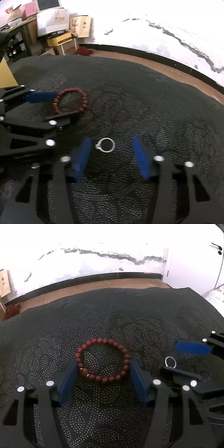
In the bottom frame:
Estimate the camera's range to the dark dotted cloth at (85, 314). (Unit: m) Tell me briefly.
Depth: 0.179 m.
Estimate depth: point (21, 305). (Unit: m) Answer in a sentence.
Its depth is about 0.972 m.
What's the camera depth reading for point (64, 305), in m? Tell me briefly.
About 0.194 m from the camera.
